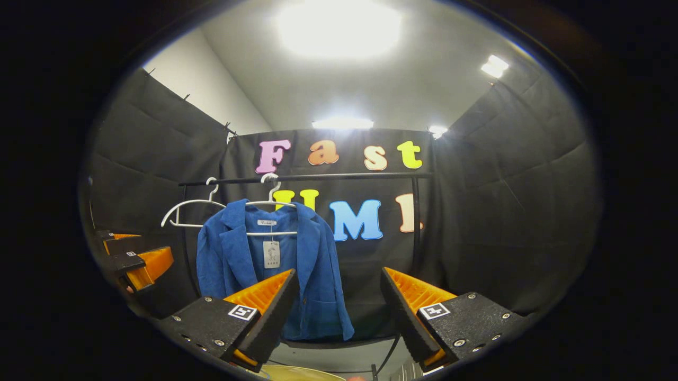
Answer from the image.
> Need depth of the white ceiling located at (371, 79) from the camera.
1.925 m.
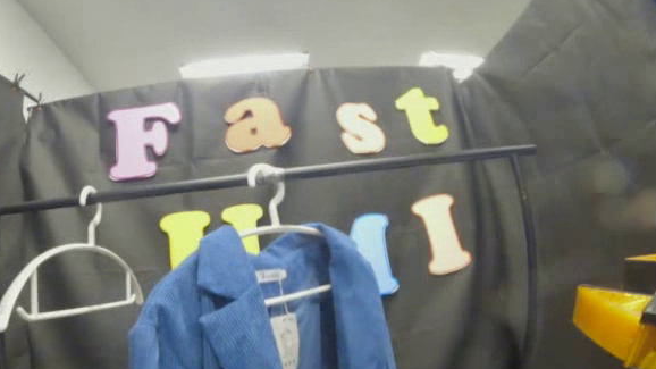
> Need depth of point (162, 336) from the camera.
0.313 m.
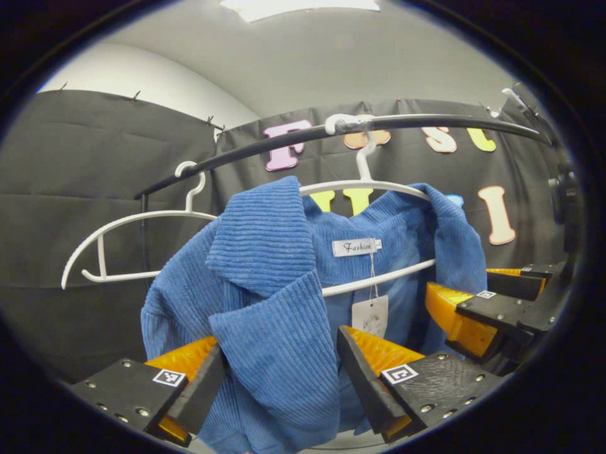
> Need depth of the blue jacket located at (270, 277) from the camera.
0.113 m.
